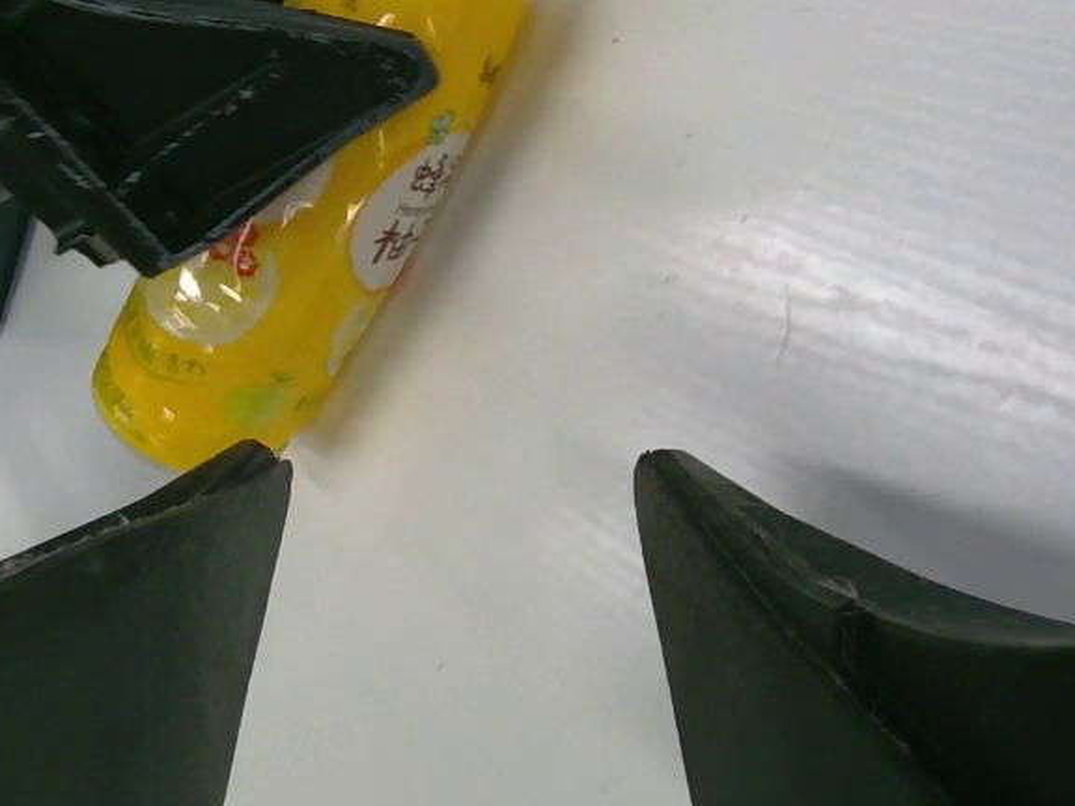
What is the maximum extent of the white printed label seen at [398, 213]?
roughly 4.5 centimetres

